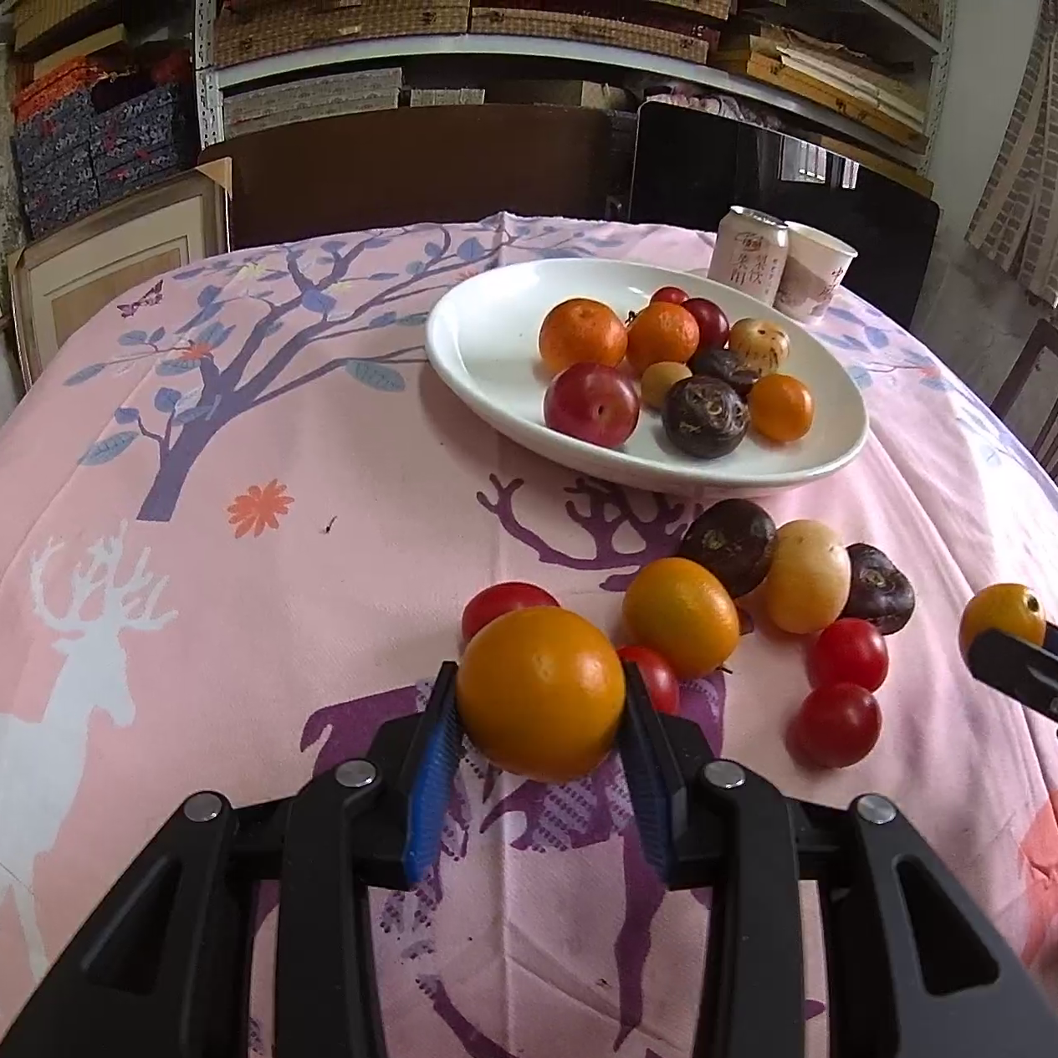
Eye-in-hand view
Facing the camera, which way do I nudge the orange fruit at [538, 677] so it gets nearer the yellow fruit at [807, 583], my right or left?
left

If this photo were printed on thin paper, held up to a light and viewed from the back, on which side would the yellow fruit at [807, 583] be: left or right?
left

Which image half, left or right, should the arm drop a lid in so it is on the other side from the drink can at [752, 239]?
left

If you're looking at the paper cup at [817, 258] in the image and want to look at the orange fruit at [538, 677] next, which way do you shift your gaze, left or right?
left

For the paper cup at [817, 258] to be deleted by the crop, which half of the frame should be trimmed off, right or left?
right

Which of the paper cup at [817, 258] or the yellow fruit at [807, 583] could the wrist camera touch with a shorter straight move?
the yellow fruit

